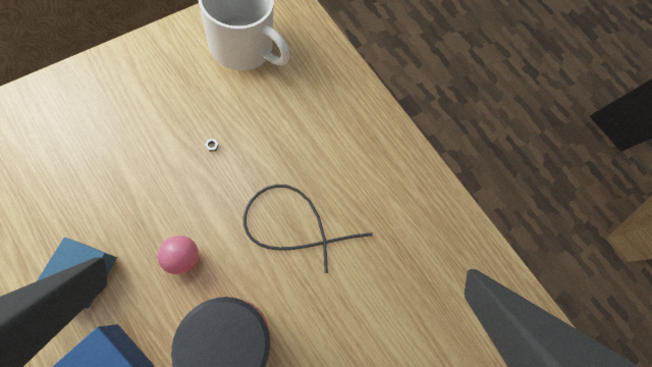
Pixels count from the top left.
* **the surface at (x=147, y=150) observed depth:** 44.2 centimeters.
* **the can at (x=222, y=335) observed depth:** 29.5 centimeters.
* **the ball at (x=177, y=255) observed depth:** 37.5 centimeters.
